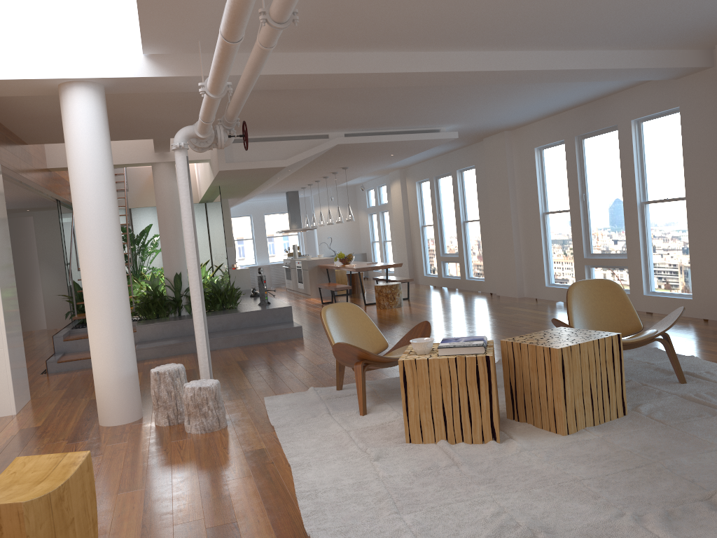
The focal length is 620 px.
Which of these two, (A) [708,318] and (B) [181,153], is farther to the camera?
(A) [708,318]

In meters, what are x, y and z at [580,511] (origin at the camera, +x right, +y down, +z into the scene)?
(0.95, 1.04, 2.67)

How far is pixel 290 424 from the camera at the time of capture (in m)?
4.34

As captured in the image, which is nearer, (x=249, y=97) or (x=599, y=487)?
(x=599, y=487)

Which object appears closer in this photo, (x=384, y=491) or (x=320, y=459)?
(x=384, y=491)

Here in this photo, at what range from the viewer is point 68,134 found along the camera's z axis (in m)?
4.67

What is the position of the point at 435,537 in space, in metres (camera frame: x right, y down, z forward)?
(0.32, 1.11, 2.56)

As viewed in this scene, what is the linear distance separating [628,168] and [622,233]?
852 mm

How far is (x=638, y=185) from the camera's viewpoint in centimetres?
754

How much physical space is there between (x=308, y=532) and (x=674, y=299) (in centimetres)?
594

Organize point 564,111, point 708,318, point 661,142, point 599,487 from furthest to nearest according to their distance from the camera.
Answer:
point 564,111, point 661,142, point 708,318, point 599,487

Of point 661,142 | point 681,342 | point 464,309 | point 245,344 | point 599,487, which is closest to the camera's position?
point 599,487

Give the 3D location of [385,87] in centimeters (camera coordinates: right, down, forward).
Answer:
(27, -180, 615)

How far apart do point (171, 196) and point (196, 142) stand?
12.6ft

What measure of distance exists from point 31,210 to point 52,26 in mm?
8430

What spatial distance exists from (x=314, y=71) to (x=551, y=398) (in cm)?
316

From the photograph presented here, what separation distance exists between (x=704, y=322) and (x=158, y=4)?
19.8 ft

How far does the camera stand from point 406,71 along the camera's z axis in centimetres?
533

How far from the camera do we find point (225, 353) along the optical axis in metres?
7.57

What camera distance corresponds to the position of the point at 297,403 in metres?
4.85

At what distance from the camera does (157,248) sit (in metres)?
13.0

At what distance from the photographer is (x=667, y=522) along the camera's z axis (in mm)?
2488

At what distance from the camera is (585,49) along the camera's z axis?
5814 mm
